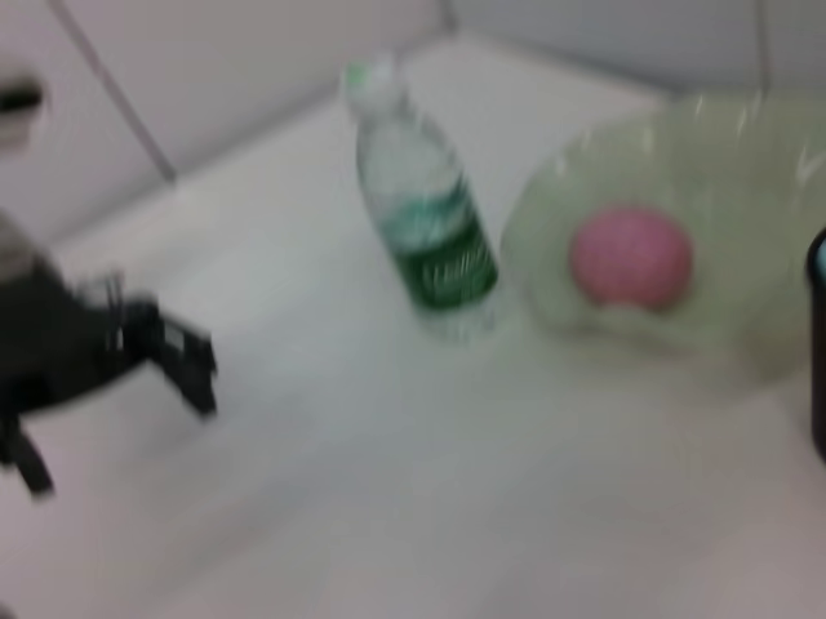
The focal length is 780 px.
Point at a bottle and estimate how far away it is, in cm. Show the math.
Pixel: (426, 219)
Endpoints: (370, 218), (467, 184)
Apparent span = sqrt((467 - 370)**2 + (218 - 184)**2) = 103 px
Physical span ~ 5.7 cm
Depth = focal length * physical span / apparent span = 780 * 5.7 / 103 = 43.2 cm
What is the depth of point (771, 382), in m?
0.39
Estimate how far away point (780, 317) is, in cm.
38.6
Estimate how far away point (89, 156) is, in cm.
77.6
